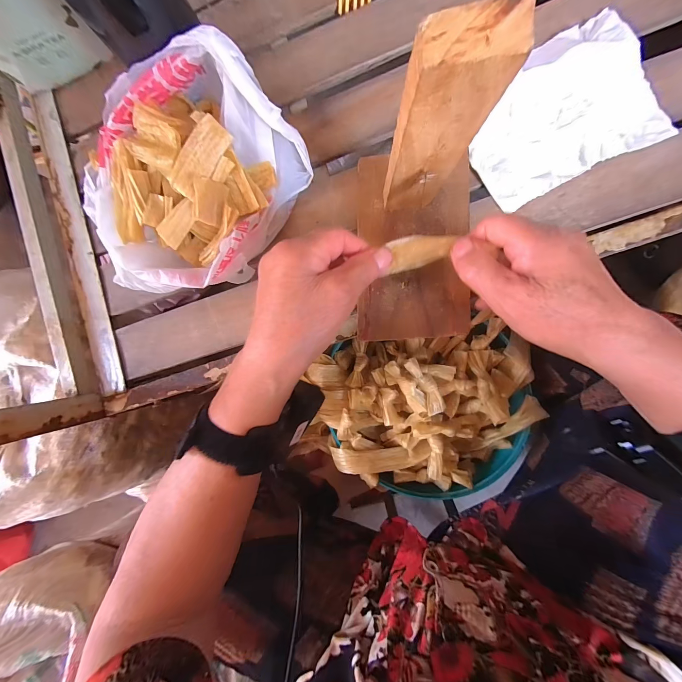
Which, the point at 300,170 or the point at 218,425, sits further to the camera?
the point at 300,170

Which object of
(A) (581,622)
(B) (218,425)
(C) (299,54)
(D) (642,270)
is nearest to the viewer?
(B) (218,425)

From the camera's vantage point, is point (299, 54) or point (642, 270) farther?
point (642, 270)

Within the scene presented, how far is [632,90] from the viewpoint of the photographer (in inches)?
10.35

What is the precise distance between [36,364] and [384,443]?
0.440 metres

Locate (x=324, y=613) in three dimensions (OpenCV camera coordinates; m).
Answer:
(-0.017, 0.290, 0.321)

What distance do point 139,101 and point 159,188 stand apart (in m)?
0.069

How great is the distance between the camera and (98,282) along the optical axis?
0.342 metres

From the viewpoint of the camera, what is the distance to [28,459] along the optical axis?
367mm

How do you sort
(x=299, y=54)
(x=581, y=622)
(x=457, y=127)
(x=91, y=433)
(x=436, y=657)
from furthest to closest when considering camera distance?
1. (x=91, y=433)
2. (x=299, y=54)
3. (x=581, y=622)
4. (x=436, y=657)
5. (x=457, y=127)

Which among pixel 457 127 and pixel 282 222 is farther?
pixel 282 222

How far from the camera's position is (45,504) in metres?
0.401

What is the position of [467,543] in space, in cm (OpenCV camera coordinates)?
(14.5, 23.2, 34.7)

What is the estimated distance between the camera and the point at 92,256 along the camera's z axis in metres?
0.343

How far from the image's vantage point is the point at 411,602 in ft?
0.963

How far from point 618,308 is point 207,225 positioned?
306 millimetres

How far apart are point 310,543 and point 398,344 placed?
271 mm

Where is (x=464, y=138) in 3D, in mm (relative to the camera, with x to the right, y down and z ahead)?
(66, -109, 162)

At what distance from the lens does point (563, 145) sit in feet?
0.879

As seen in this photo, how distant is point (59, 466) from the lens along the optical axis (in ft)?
1.246

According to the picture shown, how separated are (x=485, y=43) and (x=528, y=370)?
13.17 inches

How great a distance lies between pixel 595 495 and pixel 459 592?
5.93 inches

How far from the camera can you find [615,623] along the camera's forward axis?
26.6cm
